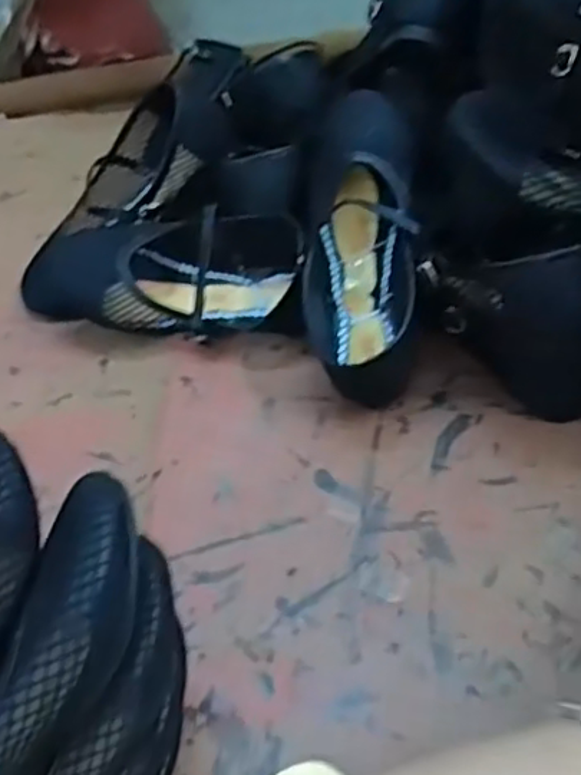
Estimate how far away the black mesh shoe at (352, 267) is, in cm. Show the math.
Edges: (362, 90), (358, 403)
Actual span across the view ≈ 23.4 cm
Apparent span = sqrt((362 - 358)^2 + (403 - 90)^2) = 313 px
Focal length ≈ 800 px
Distance = focal length * actual span / apparent span = 800 * 23.4 / 313 = 59.8 cm
